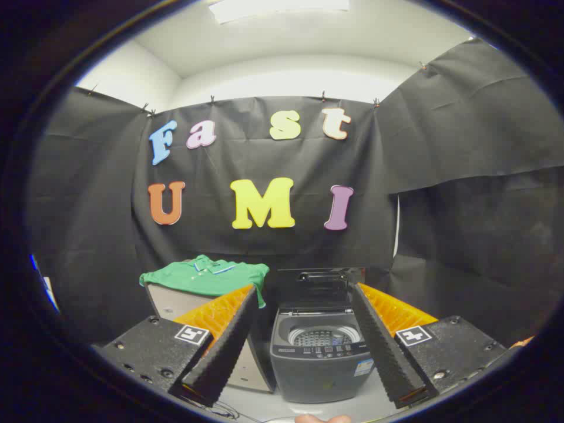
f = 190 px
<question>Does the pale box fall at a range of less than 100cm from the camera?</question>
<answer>yes</answer>
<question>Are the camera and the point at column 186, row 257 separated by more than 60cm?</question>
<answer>yes</answer>
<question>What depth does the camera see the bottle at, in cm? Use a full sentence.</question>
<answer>I don't see the bottle anywhere in the frame.</answer>
